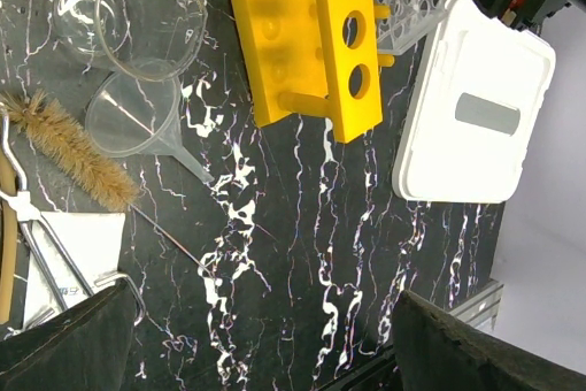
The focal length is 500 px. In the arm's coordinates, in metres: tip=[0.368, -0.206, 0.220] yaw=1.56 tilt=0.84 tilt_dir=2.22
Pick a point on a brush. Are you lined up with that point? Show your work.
Brush: at (58, 133)
Where the gripper would land, going straight down: (36, 161)
Offset right in the image ≈ 0.009 m
Offset up in the image ≈ 0.018 m
Image right, in the arm's axes = (cos(yaw), sin(yaw)) = (cos(1.56), sin(1.56)) = (0.011, 1.000)
Image up, in the arm's axes = (-sin(yaw), cos(yaw)) = (-1.000, 0.011)
Move = offset right × image right + offset up × image up = 0.009 × (0.011, 1.000) + 0.018 × (-1.000, 0.011) = (-0.018, 0.009) m
New position = tip + move = (0.368, -0.206) + (-0.018, 0.009) = (0.350, -0.197) m
Length of the move = √((-0.018)² + 0.009²) = 0.02012 m
Lined up (within 0.02 m)? 0.02012 ≥ 0.02, so no
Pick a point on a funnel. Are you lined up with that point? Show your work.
Funnel: at (131, 110)
Where the gripper would land, going straight down: (36, 161)
Offset right in the image ≈ 0.056 m
Offset up in the image ≈ 0.025 m
Image right, in the arm's axes = (cos(yaw), sin(yaw)) = (cos(1.56), sin(1.56)) = (0.011, 1.000)
Image up, in the arm's axes = (-sin(yaw), cos(yaw)) = (-1.000, 0.011)
Move = offset right × image right + offset up × image up = 0.056 × (0.011, 1.000) + 0.025 × (-1.000, 0.011) = (-0.024, 0.056) m
New position = tip + move = (0.368, -0.206) + (-0.024, 0.056) = (0.344, -0.150) m
Length of the move = √((-0.024)² + 0.056²) = 0.061 m
Lined up (within 0.02 m)? 0.061 ≥ 0.02, so no
